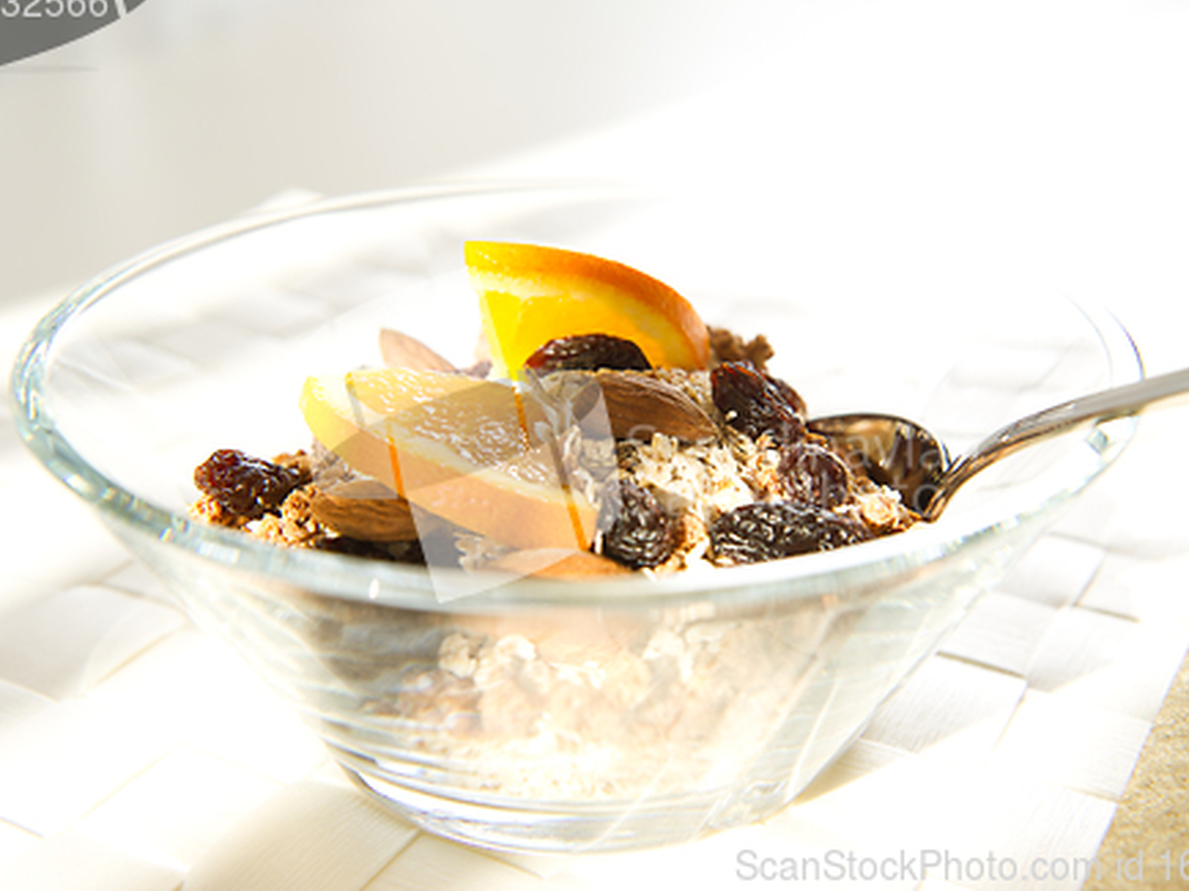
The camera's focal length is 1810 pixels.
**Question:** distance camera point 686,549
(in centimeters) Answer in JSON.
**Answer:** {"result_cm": 24.6}

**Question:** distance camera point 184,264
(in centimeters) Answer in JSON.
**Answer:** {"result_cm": 29.0}

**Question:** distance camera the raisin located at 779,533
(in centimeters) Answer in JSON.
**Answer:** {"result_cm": 24.2}

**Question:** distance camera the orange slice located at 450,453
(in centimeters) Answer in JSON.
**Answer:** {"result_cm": 24.5}

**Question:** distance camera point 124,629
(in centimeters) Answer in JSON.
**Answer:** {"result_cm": 29.4}

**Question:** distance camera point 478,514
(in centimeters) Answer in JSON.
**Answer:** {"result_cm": 23.5}

